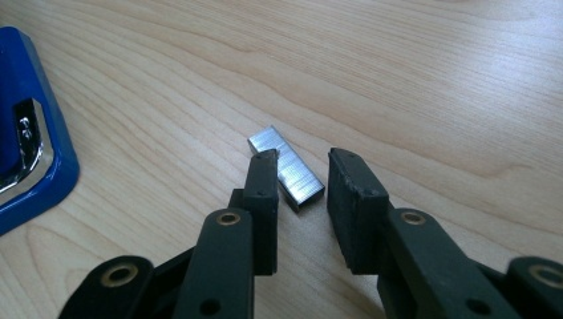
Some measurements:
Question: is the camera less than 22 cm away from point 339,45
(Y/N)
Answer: Y.

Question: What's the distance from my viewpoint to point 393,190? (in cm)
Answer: 11.0

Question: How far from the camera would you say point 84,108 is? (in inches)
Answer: 5.8

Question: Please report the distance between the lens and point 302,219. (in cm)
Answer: 10.7

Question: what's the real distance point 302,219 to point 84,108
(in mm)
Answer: 127

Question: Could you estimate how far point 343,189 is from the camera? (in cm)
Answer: 8.0

